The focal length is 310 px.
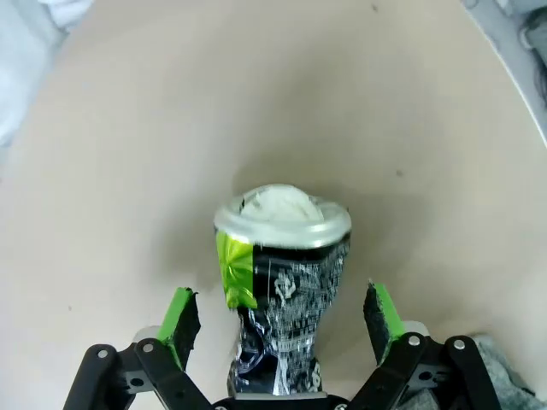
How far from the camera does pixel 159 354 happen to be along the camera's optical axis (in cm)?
8.7

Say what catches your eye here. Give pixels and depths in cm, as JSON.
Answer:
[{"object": "crushed black can", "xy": [282, 273], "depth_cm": 10.8}]

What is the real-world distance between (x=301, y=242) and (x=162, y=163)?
3.48 inches

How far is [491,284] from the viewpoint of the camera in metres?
0.170

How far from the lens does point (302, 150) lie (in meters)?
0.149

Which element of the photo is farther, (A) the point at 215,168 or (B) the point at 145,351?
(A) the point at 215,168

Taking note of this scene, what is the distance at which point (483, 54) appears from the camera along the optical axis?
5.05 inches

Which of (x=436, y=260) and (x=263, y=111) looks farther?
(x=436, y=260)

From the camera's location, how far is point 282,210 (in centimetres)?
11.8

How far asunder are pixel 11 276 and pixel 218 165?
197 millimetres

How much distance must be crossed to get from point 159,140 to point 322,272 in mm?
103

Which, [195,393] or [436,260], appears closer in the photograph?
[195,393]

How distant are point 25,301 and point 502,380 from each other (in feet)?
1.195

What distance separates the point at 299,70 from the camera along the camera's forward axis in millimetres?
137

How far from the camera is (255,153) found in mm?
150

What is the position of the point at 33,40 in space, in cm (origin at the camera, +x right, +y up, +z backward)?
(-16.0, 11.4, -13.7)

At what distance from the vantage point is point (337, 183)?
0.153 m

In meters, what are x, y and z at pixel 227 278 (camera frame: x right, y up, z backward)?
(-0.017, -0.025, -0.113)
